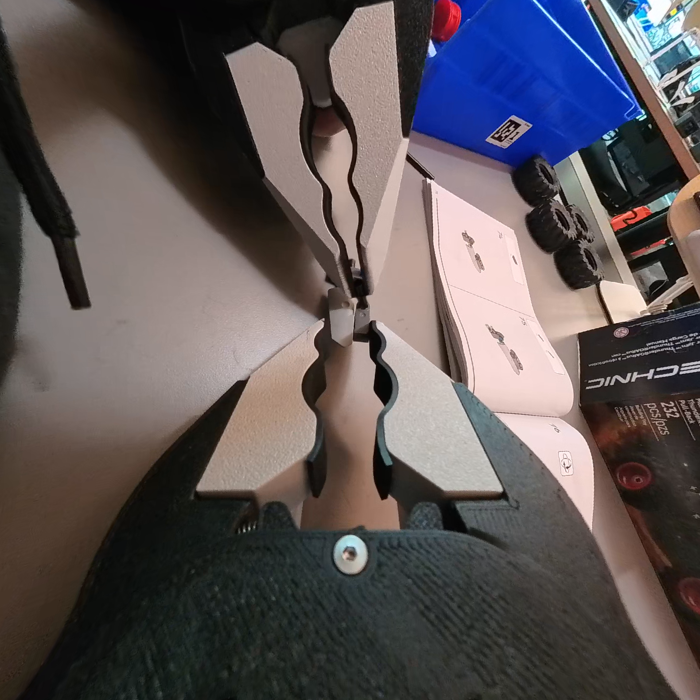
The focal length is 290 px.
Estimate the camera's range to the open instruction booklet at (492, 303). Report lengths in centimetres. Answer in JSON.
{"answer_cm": 24.3}
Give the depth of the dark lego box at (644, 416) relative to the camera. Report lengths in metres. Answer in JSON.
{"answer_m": 0.238}
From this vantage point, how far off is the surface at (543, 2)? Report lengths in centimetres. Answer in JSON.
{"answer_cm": 37.1}
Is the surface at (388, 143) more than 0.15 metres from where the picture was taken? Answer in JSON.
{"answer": false}
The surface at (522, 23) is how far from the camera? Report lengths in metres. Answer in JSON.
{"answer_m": 0.195}
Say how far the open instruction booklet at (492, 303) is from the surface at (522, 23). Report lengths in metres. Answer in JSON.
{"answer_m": 0.185}
